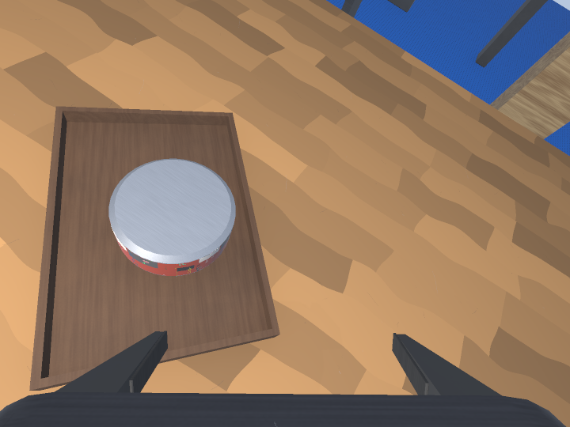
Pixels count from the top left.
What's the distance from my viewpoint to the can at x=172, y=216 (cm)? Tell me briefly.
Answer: The depth of the can at x=172, y=216 is 21.8 cm.
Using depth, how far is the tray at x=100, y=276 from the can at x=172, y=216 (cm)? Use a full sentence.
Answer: As the crow flies, the tray at x=100, y=276 to the can at x=172, y=216 is 6.5 cm.
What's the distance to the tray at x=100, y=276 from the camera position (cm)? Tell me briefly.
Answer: The depth at the tray at x=100, y=276 is 21.9 cm.
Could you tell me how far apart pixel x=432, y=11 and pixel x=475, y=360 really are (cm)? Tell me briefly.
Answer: Between pixel x=432, y=11 and pixel x=475, y=360, the distance is 269.5 cm.
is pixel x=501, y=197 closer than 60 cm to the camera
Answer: Yes.
